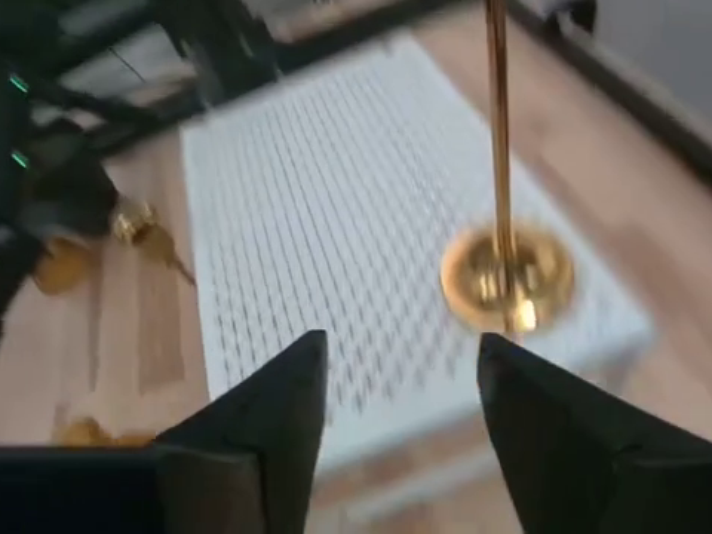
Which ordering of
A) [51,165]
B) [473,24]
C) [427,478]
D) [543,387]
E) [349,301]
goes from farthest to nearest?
1. [473,24]
2. [51,165]
3. [427,478]
4. [349,301]
5. [543,387]

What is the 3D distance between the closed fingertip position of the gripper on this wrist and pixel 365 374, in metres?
0.134

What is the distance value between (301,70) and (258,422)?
67.4 cm

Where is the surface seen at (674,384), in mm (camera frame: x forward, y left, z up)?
(321, -216, -80)

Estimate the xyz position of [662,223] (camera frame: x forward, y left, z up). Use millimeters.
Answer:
(393, -253, 36)

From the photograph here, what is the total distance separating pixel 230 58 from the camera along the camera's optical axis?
649mm

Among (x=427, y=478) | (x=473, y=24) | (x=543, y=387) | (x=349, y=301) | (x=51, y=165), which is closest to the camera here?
(x=543, y=387)

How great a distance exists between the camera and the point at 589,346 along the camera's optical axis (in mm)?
215

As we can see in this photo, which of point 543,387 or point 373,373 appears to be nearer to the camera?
point 543,387

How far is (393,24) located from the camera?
0.671 meters

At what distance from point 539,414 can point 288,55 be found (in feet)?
2.295

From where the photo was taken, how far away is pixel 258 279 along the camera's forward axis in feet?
0.954

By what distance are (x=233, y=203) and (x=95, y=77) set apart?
2.251ft

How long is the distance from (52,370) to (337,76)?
1.301ft

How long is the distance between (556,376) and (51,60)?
976 millimetres

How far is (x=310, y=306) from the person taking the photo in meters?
0.270

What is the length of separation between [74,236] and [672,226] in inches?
24.98

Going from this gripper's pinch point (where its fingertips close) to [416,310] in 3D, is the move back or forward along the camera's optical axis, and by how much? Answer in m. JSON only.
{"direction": "forward", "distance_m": 0.142}

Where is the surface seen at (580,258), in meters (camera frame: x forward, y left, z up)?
(0.241, -0.113, 0.004)

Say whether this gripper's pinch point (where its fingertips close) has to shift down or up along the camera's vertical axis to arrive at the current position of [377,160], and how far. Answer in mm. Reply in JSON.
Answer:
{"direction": "up", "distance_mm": 90}

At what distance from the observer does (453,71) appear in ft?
1.905

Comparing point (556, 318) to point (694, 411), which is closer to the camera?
point (556, 318)

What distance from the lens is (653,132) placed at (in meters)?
0.442

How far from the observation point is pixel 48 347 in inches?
19.50

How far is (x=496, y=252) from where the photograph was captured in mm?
233

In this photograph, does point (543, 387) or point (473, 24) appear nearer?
point (543, 387)

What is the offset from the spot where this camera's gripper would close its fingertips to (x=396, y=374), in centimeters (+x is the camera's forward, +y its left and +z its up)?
(12.5, -0.9, -3.4)
